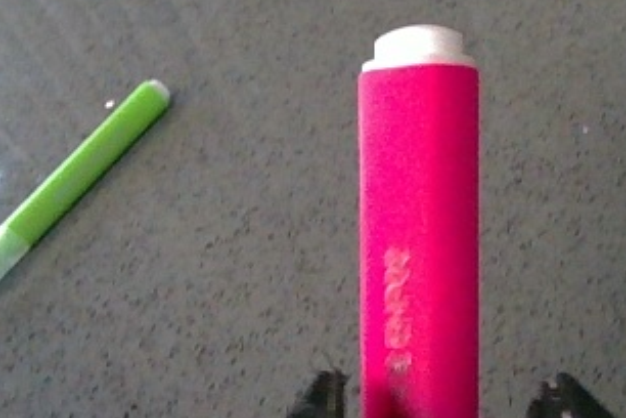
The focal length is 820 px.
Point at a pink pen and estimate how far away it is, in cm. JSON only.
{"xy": [420, 89], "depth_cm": 9.6}
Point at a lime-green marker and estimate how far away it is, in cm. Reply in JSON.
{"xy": [142, 109], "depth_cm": 37.4}
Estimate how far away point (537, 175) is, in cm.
29.3
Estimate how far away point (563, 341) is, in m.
0.249
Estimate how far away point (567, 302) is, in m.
0.257
